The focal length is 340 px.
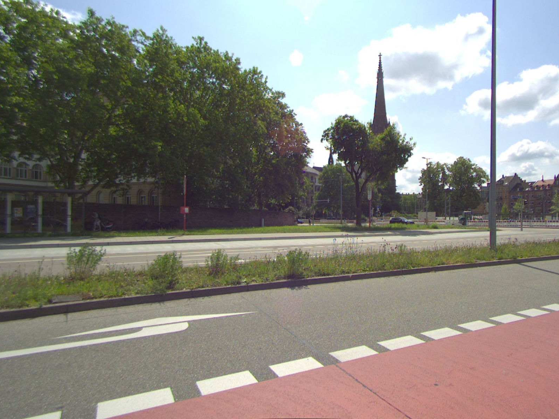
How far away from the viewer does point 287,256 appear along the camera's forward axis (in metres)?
7.13

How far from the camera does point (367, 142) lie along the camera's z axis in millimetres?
33247

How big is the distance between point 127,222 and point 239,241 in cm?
1794

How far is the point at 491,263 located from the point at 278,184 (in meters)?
35.5

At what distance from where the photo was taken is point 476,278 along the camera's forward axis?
24.2 feet

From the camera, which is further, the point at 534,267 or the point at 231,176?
the point at 231,176

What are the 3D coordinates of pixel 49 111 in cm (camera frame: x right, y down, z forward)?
(-1387, -569, 2181)

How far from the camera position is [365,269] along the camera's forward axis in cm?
771

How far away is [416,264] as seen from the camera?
27.8ft

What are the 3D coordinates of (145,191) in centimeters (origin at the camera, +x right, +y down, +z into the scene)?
(-1943, -247, 5138)

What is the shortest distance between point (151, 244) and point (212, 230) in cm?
603

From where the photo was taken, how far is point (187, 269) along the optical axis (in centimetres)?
762

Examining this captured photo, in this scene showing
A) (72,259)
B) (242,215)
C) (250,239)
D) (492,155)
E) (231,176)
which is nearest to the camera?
(72,259)

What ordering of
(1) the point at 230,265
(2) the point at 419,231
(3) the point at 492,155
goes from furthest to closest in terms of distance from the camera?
1. (2) the point at 419,231
2. (3) the point at 492,155
3. (1) the point at 230,265

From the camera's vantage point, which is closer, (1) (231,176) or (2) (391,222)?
(2) (391,222)

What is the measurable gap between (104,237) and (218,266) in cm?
1362

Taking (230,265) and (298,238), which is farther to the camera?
(298,238)

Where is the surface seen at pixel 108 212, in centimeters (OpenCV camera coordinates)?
(-1472, 26, 3078)

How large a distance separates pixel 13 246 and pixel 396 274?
53.4 ft

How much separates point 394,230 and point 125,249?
1878cm

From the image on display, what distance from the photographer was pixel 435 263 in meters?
8.79

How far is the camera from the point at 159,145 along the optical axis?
27.2 metres

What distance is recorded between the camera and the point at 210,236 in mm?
19724
